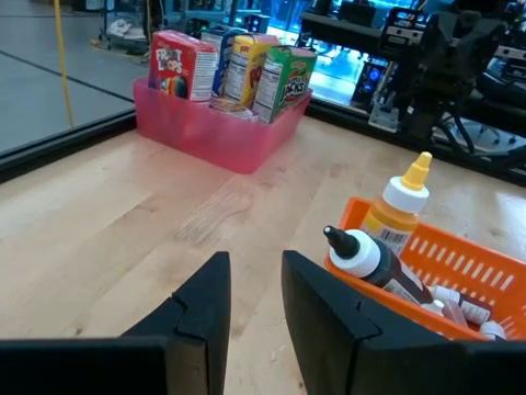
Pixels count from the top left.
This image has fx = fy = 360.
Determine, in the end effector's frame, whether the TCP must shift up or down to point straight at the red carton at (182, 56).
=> up
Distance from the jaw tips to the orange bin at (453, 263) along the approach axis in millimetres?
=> 156 millimeters
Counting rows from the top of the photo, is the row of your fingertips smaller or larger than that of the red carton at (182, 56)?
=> larger
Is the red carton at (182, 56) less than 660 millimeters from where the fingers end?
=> yes
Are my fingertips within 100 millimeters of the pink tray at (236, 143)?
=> no
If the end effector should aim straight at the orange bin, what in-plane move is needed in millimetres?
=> 178 millimeters right; 90 millimeters down
